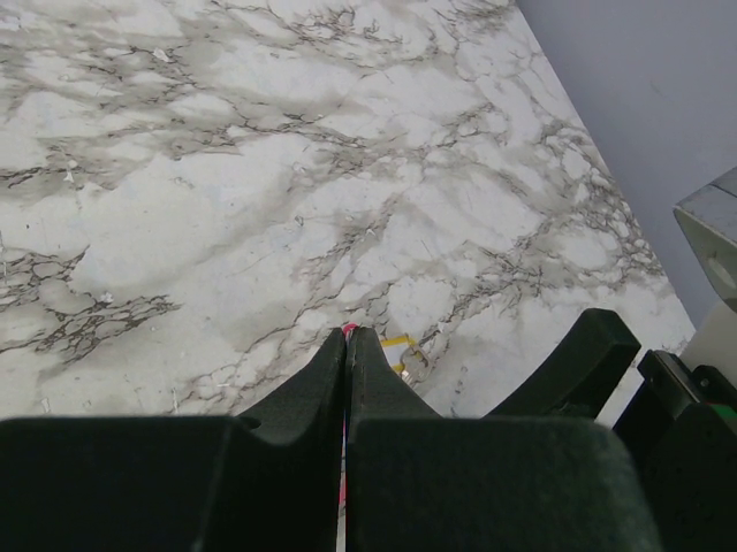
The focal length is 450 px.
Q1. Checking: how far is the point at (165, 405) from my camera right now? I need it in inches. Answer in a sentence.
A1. The point at (165, 405) appears at a camera distance of 9.3 inches.

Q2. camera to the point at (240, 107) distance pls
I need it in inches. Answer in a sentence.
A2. The point at (240, 107) lies at roughly 13.0 inches from the camera.

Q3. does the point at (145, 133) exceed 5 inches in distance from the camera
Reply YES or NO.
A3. YES

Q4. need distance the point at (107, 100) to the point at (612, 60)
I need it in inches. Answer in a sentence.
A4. The direct distance between the point at (107, 100) and the point at (612, 60) works out to 23.7 inches.

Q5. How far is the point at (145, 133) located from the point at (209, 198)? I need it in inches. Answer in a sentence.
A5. The point at (145, 133) and the point at (209, 198) are 2.2 inches apart.

